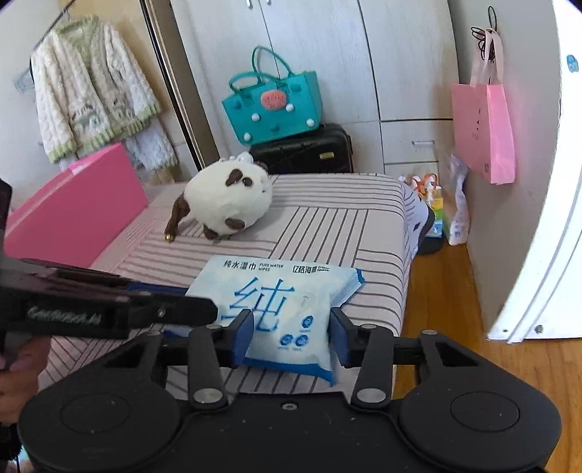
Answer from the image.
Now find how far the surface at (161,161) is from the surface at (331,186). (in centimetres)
121.8 cm
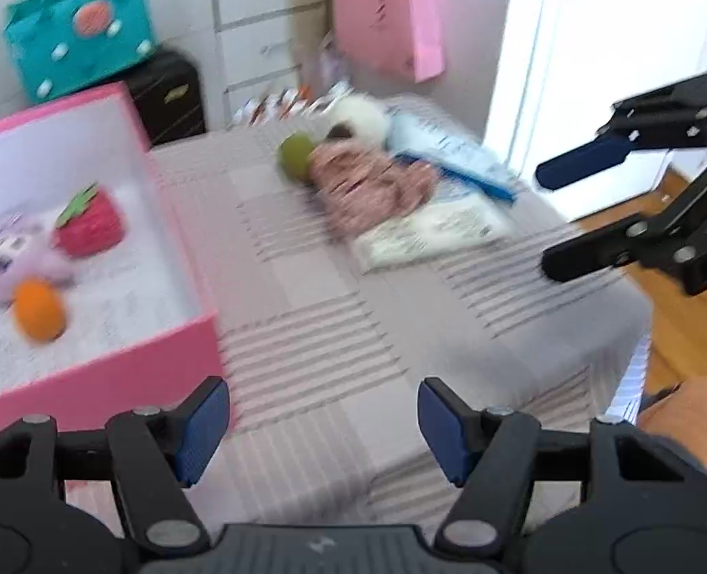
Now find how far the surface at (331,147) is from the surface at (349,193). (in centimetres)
4.1 cm
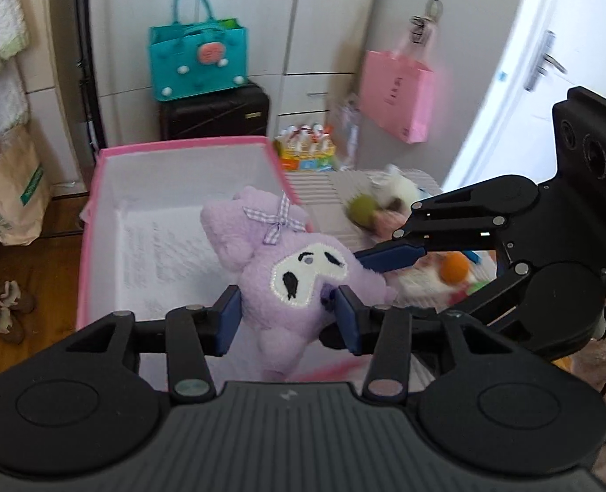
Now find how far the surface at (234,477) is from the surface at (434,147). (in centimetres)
113.1 cm
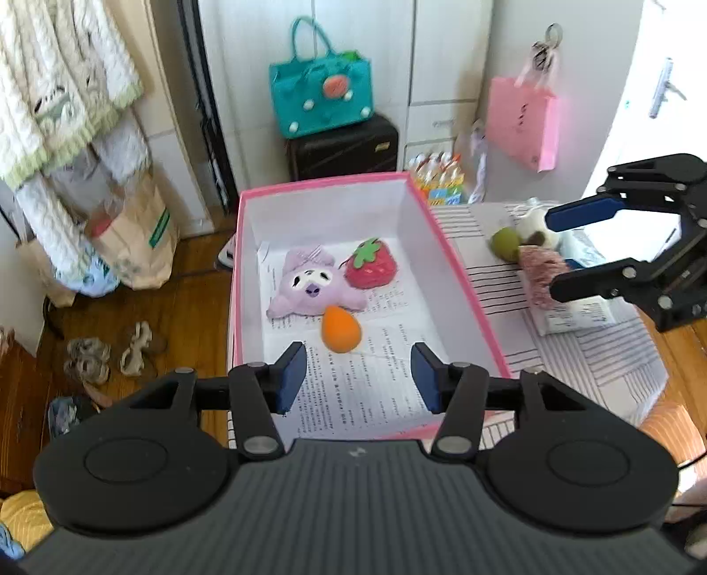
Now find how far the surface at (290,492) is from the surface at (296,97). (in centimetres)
94.0 cm
